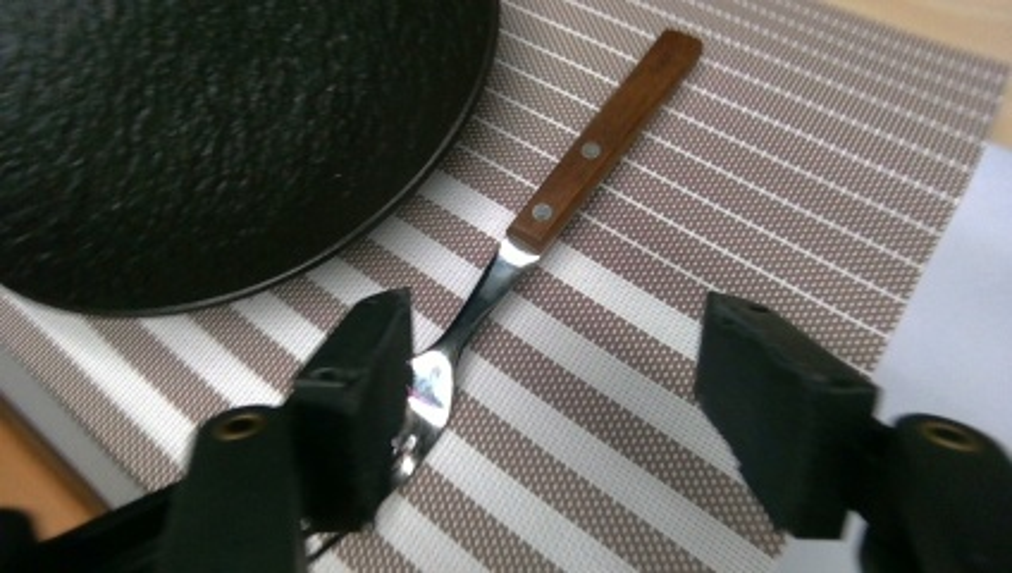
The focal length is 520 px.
Seen in the photo, is the striped placemat @ (779, 199) positioned left or right of the brown wooden handle? Answer: right
Answer right or left: where is the brown wooden handle relative to the dark round plate @ (225, 127) in the photo? Answer: right
